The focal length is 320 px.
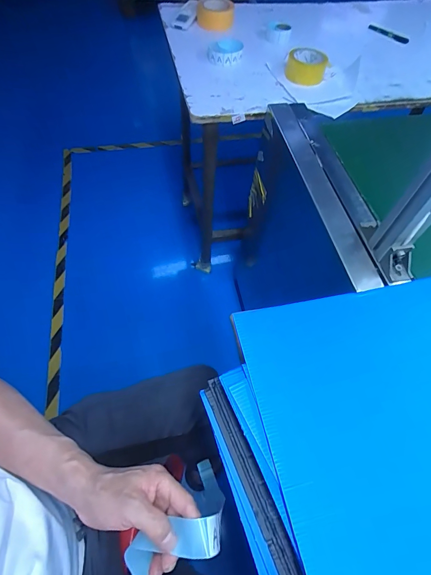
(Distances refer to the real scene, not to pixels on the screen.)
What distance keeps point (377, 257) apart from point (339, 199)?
143 millimetres

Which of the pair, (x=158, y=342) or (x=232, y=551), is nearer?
(x=232, y=551)

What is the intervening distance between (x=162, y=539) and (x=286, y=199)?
119.9 centimetres

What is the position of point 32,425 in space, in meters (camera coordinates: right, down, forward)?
(-0.216, 0.162, 0.375)

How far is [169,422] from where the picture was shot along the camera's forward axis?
0.627 meters

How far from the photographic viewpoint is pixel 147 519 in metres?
0.307

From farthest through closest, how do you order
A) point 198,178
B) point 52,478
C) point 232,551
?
1. point 198,178
2. point 232,551
3. point 52,478

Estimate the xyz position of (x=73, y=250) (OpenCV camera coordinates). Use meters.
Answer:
(-0.870, -0.228, 1.954)

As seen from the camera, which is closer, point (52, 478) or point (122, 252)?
point (52, 478)

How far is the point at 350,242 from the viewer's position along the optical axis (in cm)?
53.3

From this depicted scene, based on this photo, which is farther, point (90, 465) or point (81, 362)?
point (81, 362)

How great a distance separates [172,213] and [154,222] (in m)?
0.156

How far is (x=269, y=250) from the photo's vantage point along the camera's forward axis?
4.655 ft

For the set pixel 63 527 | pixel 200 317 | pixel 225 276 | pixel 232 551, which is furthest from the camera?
pixel 200 317

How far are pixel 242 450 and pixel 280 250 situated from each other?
116.7 centimetres

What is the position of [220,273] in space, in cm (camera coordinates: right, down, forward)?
(2.6, -7.5, 175.4)

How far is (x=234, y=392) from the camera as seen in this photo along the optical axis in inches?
12.91

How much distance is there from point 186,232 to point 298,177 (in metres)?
0.743

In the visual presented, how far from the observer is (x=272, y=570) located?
0.290 m

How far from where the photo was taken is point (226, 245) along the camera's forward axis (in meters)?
1.488

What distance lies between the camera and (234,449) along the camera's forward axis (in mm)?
335

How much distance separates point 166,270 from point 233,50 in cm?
123.8

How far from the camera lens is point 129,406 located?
0.630m
